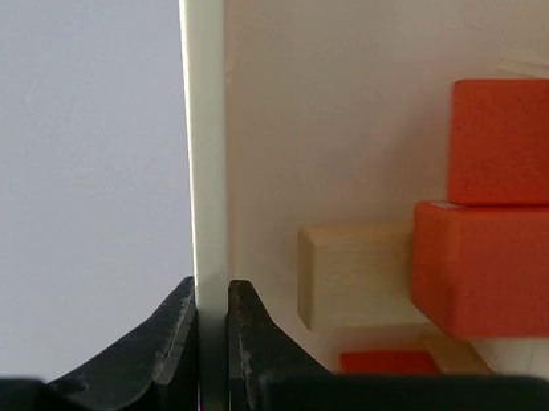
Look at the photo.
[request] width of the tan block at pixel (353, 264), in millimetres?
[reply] ~39 millimetres
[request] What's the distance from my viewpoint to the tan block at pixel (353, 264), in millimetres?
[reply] ~180 millimetres
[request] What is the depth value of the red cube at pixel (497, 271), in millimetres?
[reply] ~156 millimetres
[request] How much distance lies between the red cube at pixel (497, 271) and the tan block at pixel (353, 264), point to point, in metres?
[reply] ~0.045 metres
